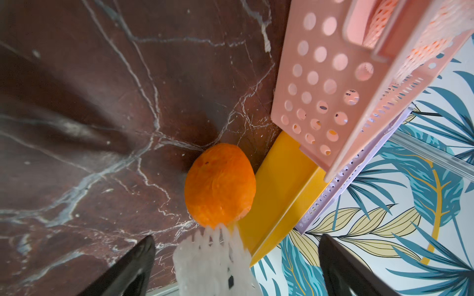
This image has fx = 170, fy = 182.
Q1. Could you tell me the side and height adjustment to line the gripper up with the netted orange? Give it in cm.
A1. Left by 1.0 centimeters; up by 1.5 centimeters.

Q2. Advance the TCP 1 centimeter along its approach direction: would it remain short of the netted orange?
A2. Yep.

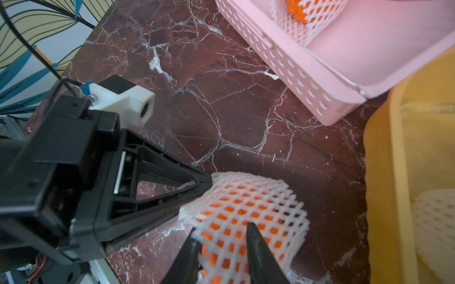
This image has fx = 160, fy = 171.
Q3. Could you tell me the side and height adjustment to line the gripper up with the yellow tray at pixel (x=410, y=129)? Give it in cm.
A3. Right by 17.5 centimeters; up by 2.9 centimeters.

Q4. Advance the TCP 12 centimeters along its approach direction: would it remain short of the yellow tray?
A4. Nope.

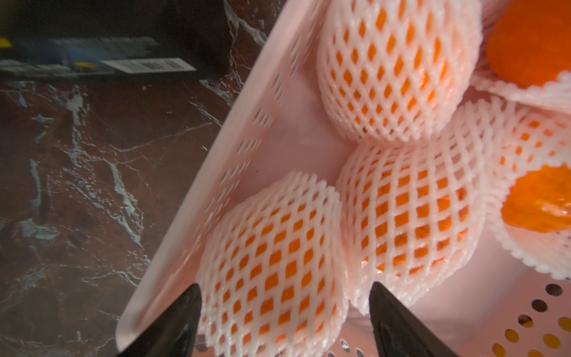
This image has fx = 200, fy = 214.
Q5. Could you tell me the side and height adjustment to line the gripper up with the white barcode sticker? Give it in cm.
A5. Left by 7.3 centimeters; up by 9.0 centimeters.

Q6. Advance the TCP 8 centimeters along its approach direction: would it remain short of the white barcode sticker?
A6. Nope.

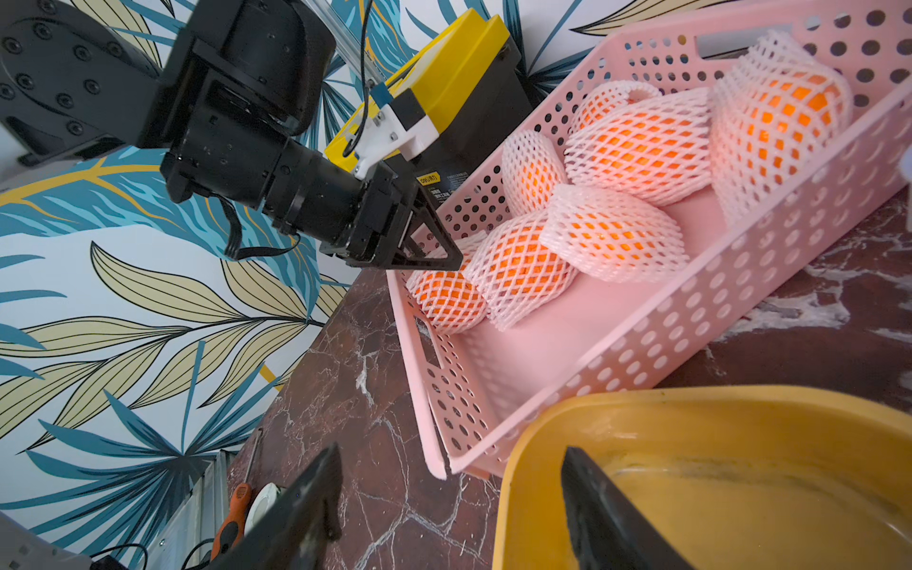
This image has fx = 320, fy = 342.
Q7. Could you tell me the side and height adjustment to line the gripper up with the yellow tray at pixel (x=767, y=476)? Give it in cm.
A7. Right by 15.3 centimeters; down by 5.9 centimeters.

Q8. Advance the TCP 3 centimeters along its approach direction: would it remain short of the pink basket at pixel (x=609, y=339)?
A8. Yep.

